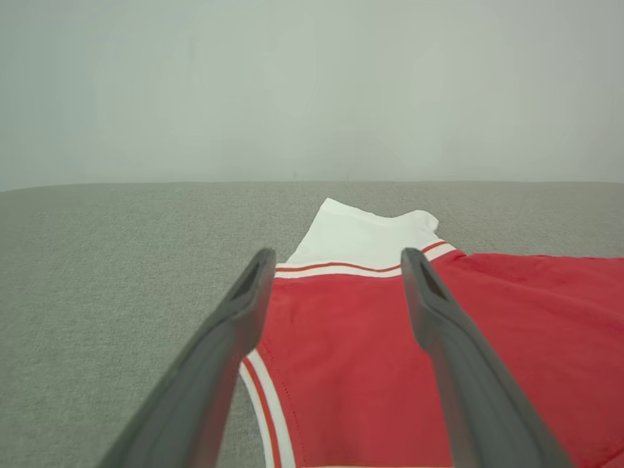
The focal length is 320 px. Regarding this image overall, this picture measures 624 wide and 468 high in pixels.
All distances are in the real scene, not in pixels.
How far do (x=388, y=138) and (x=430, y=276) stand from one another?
517 millimetres

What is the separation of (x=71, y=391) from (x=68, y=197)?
26.1 cm

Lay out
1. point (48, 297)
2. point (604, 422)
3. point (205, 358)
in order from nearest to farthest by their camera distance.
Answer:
point (205, 358)
point (604, 422)
point (48, 297)

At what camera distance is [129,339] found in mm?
209

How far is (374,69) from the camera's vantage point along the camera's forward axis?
19.34 inches

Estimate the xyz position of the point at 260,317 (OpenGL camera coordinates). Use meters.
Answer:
(-0.014, -0.023, -0.090)

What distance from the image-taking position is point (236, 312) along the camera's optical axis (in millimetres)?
81

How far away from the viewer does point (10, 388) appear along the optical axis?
184 millimetres

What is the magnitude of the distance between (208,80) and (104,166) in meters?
0.224

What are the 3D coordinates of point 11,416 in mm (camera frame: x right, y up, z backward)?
(-162, -98, -172)

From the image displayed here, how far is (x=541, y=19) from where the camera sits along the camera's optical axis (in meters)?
0.471

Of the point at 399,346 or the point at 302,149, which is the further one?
the point at 302,149

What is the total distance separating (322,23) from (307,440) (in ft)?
1.640

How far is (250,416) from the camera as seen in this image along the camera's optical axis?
0.175m

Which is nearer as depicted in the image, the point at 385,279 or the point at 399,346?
the point at 399,346

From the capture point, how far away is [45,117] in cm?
47.5

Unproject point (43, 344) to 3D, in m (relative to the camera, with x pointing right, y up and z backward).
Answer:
(-0.170, -0.070, -0.206)

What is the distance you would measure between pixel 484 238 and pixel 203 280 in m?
0.264

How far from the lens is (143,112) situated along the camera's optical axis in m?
0.489

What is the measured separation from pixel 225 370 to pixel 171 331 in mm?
164

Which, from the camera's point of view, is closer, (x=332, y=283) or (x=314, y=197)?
(x=332, y=283)

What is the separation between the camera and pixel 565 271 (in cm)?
25.8

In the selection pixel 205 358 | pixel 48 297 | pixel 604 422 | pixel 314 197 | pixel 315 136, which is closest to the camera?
pixel 205 358
